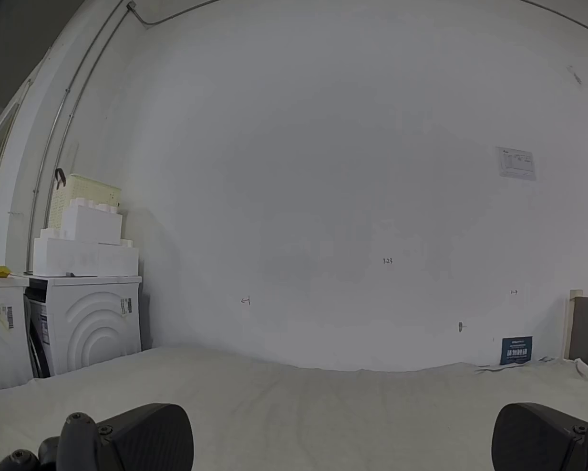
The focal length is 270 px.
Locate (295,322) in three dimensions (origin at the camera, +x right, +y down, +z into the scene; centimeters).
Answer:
(0.2, 37.8, 114.9)

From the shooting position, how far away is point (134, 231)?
4.922 feet

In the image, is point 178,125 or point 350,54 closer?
point 350,54

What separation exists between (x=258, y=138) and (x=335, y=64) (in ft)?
1.945

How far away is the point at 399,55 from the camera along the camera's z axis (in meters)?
1.229

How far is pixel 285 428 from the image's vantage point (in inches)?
21.22

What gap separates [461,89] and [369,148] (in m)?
0.641

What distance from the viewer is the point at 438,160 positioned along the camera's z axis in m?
1.099

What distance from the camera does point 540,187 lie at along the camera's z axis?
3.086 ft

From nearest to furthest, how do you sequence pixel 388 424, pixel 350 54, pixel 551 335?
pixel 388 424
pixel 551 335
pixel 350 54

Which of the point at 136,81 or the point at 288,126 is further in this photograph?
the point at 136,81

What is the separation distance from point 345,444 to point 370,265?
29.92 inches

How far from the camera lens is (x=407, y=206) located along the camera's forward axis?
3.628 feet

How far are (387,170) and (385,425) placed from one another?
1.010m

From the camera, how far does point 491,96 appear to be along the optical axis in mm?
1069

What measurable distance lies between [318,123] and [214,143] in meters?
0.569

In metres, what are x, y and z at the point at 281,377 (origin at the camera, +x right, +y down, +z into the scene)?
(-0.060, 0.510, 0.897)

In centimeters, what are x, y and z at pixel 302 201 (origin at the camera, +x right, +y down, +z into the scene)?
(3.7, -15.6, 123.1)

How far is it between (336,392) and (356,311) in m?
0.402

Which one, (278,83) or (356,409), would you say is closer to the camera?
(356,409)

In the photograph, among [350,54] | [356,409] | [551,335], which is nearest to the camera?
[356,409]

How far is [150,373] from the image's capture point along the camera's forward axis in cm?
82.2

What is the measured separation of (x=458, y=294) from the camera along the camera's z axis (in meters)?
0.987
